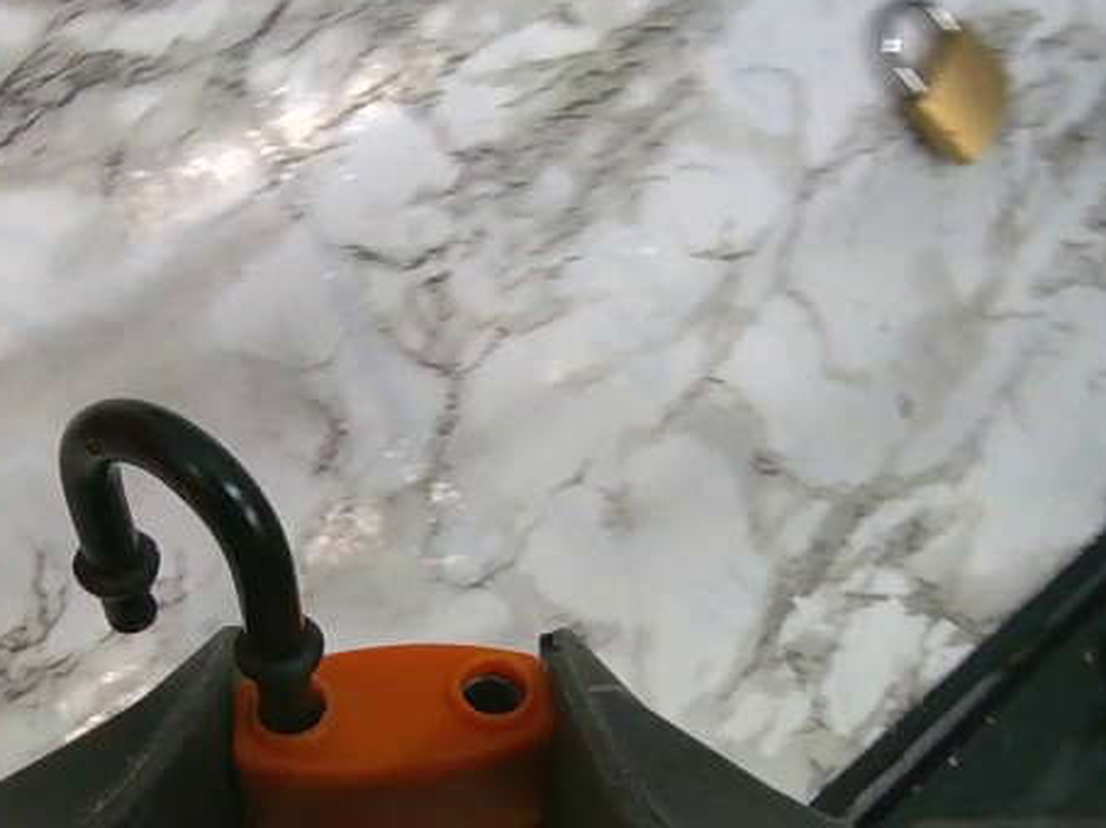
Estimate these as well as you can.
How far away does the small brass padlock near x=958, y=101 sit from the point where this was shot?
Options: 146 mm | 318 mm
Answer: 318 mm
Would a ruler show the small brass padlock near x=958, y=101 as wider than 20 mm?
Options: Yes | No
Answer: Yes
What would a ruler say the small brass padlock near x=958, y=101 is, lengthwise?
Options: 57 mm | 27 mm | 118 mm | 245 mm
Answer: 57 mm
